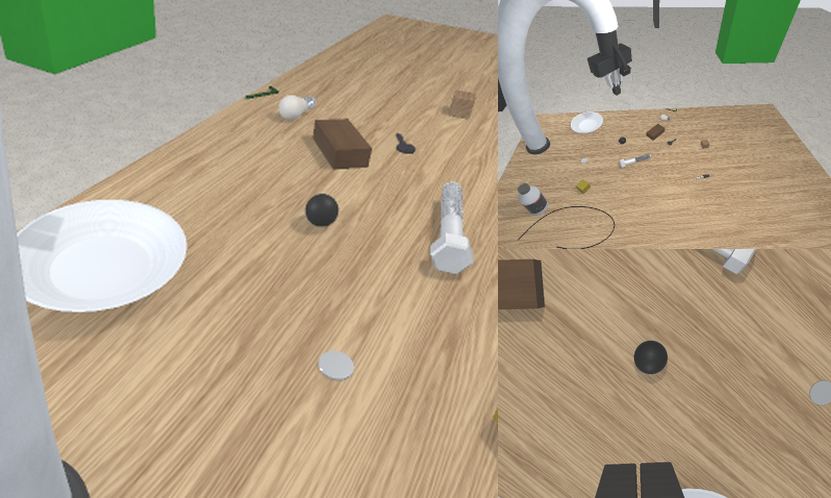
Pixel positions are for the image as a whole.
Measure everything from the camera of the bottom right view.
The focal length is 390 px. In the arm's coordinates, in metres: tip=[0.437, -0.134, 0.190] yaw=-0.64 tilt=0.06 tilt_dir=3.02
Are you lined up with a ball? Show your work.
Ball: at (650, 357)
Where the gripper would land: (648, 351)
Gap right in the image ≈ 0.001 m
Gap up in the image ≈ -0.005 m
Image right, in the arm's axes = (cos(yaw), sin(yaw)) = (cos(-0.64), sin(-0.64)) = (0.802, -0.597)
Image up, in the arm's axes = (-sin(yaw), cos(yaw)) = (0.597, 0.802)
Move = gap right · image right + gap up · image up = 0.001 · (0.802, -0.597) + (-0.005) · (0.597, 0.802) = (-0.002, -0.005) m
New position = tip + move = (0.437, -0.134) + (-0.002, -0.005) = (0.435, -0.139) m
Distance to move = √((-0.002)² + (-0.005)²) = 0.005 m
Lined up (within 0.02 m)? 0.005 < 0.02, so yes
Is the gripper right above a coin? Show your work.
Coin: at (822, 392)
Where the gripper would land: (648, 351)
Gap right in the image ≈ 0.171 m
Gap up in the image ≈ -0.051 m
Image right, in the arm's axes = (cos(yaw), sin(yaw)) = (cos(-0.64), sin(-0.64)) = (0.802, -0.597)
Image up, in the arm's axes = (-sin(yaw), cos(yaw)) = (0.597, 0.802)
Move = gap right · image right + gap up · image up = 0.171 · (0.802, -0.597) + (-0.051) · (0.597, 0.802) = (0.107, -0.143) m
New position = tip + move = (0.437, -0.134) + (0.107, -0.143) = (0.544, -0.277) m
Distance to move = √(0.107² + (-0.143)²) = 0.179 m
Lined up (within 0.02 m)? 0.179 ≥ 0.02, so no
